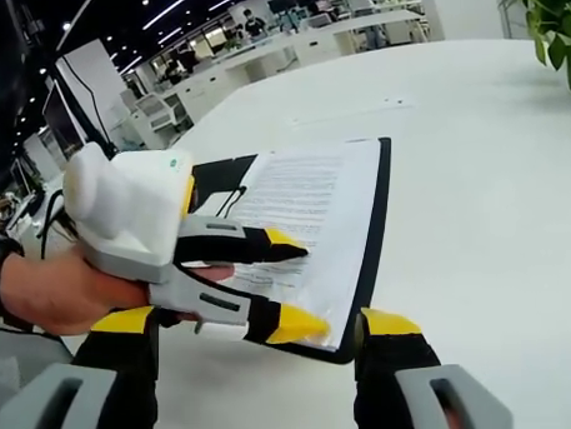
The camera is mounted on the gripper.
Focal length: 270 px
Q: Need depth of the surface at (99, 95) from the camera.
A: 335.9 cm.
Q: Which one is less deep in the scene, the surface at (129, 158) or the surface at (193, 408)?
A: The surface at (129, 158).
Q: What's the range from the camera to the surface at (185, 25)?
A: 431.8 cm.
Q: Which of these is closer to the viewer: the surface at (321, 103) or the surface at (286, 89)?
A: The surface at (321, 103).
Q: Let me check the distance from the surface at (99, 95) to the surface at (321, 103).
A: 461.4 cm.
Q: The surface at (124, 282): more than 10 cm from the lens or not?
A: Yes.
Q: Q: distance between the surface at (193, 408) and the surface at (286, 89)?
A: 85.1 cm.
